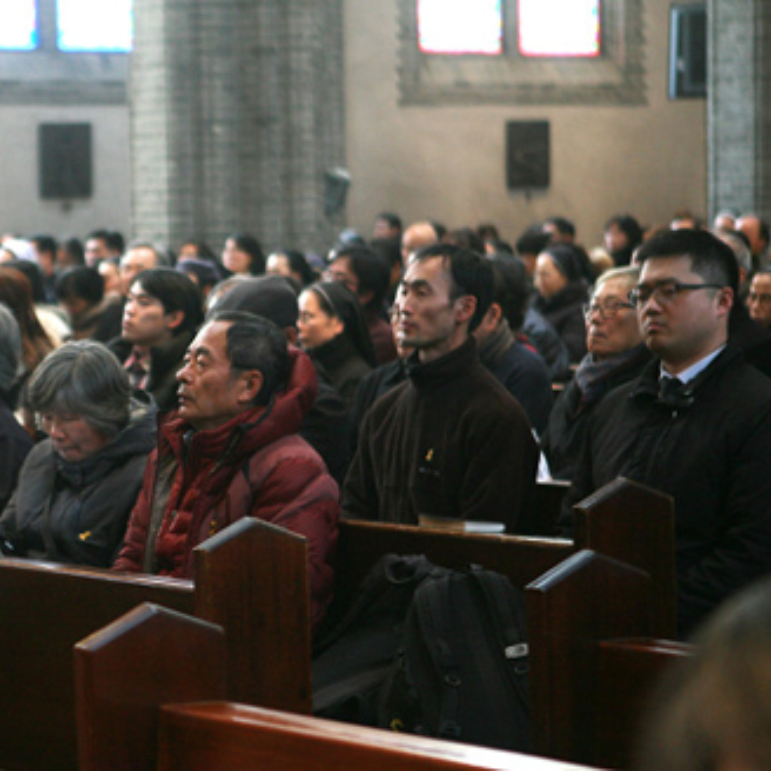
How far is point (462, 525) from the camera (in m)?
4.480
